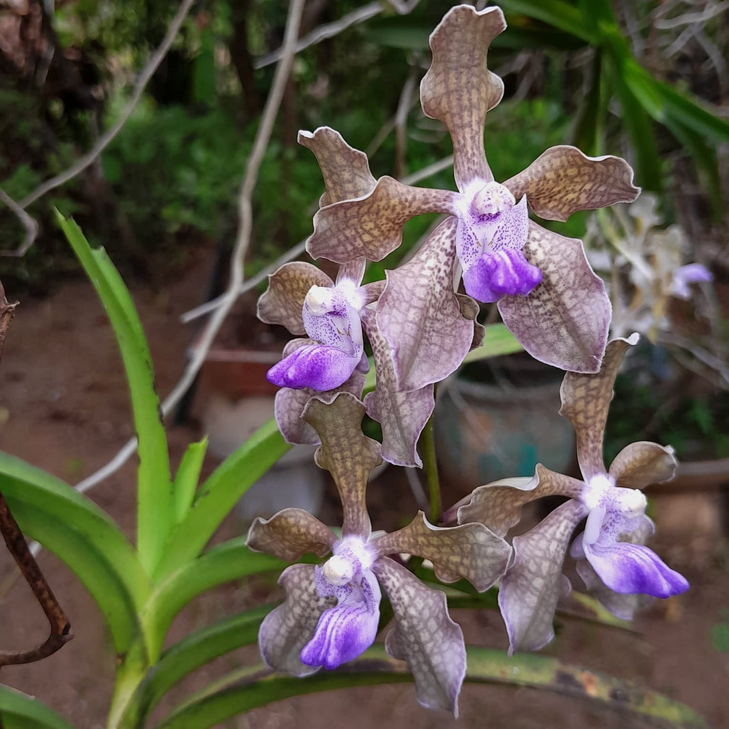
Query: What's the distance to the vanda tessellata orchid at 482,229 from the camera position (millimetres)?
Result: ~134 millimetres
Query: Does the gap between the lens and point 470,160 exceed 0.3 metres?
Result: no
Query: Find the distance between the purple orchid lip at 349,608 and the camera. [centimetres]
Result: ~14.6 centimetres
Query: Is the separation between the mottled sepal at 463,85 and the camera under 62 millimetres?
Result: no
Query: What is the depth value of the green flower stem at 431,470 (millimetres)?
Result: ~150 millimetres
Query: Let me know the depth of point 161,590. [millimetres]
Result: ~192 millimetres
